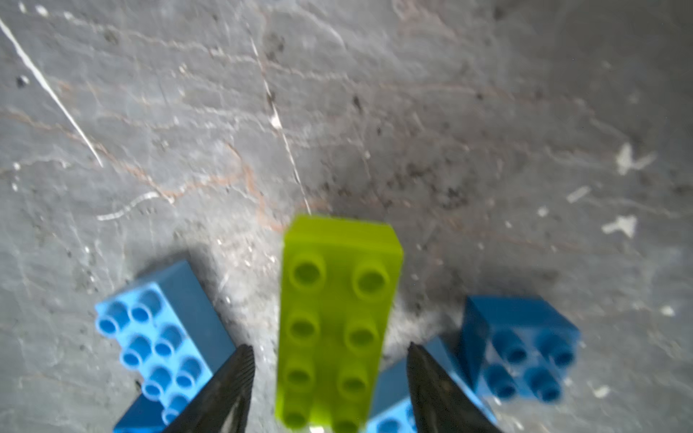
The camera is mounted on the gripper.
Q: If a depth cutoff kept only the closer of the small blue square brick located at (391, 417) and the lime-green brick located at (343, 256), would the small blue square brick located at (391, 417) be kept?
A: no
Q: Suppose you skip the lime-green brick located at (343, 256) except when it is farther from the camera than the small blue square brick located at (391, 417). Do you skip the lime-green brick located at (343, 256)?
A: yes
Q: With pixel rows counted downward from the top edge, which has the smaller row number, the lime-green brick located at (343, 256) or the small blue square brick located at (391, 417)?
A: the lime-green brick
